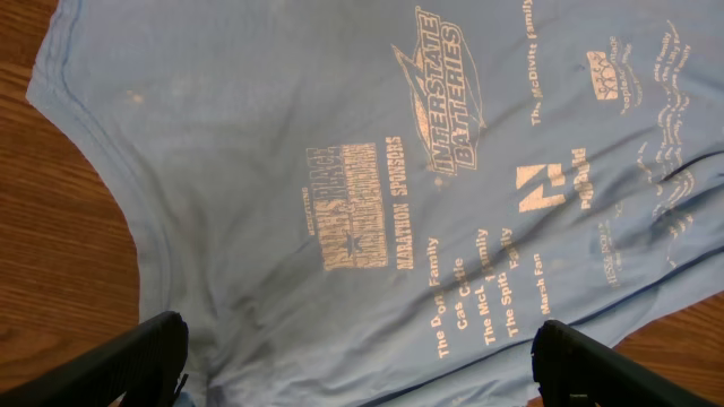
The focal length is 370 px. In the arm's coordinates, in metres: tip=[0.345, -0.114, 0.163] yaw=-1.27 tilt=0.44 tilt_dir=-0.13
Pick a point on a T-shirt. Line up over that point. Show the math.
T-shirt: pixel (411, 175)
Spot straight below the gripper: (316, 237)
Offset right in the image: about 0.068 m
Offset up in the image: about 0.044 m
Image right, in the arm's axes = (cos(yaw), sin(yaw)) = (cos(-1.27), sin(-1.27)) = (0.296, -0.955)
Image up, in the arm's axes = (-sin(yaw), cos(yaw)) = (0.955, 0.296)
Move = offset right * image right + offset up * image up = 0.068 * (0.296, -0.955) + 0.044 * (0.955, 0.296) = (0.062, -0.052) m
New position = tip + move = (0.345, -0.114) + (0.062, -0.052) = (0.407, -0.166) m
Distance to move = sqrt(0.062^2 + (-0.052)^2) = 0.081 m
Lined up before the move (within 0.02 m)? 0.081 >= 0.02, so no
